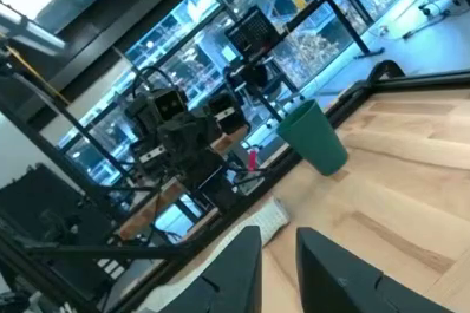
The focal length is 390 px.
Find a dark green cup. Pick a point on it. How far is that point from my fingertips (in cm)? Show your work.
Where the fingertips would meet: pixel (288, 242), depth ~ 10.9 cm
Dark green cup: pixel (306, 131), depth ~ 59.0 cm
Forward = object depth - fingertip depth = 59.0 - 10.9 = 48.1 cm
Right of the fingertips ~ 7.4 cm
Down from the fingertips ~ -8.7 cm
Distance = sqrt(forward**2 + right**2 + down**2) = sqrt(48.1**2 + 7.4**2 + (-8.7)**2) = 49.4 cm
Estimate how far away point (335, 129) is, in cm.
77.6
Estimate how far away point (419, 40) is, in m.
3.69
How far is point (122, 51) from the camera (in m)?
4.35
